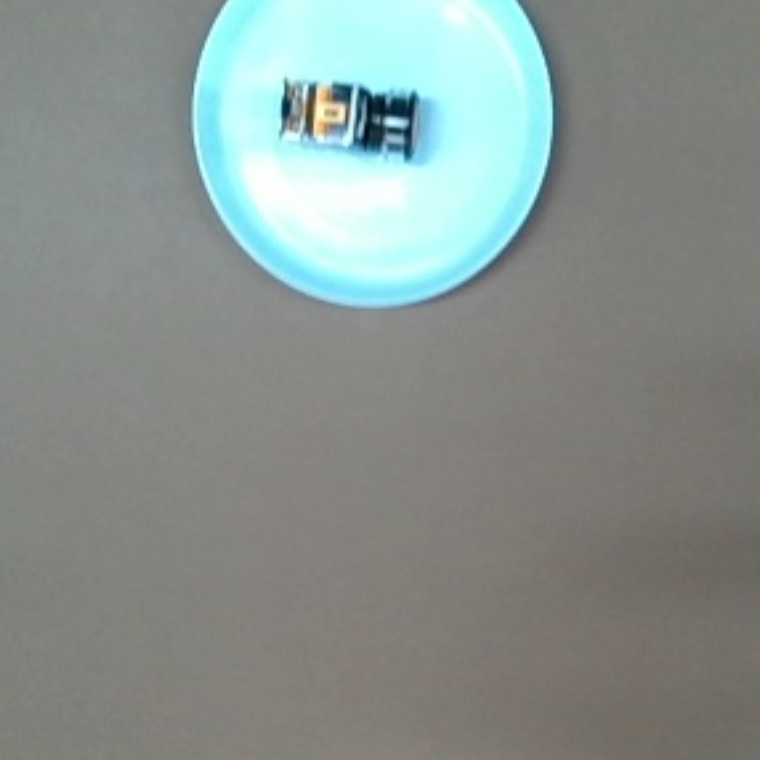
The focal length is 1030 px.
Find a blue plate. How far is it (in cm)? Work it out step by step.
Position in the image: (378, 6)
Edges: (195, 115), (551, 115)
Size in pixels = 551 - 195 = 356 px
Actual size ~ 18.3 cm
Distance = focal length * actual size / size in pixels = 1030 * 18.3 / 356 = 52.9 cm
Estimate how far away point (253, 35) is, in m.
0.526
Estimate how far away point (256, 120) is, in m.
0.536
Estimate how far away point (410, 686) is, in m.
0.611
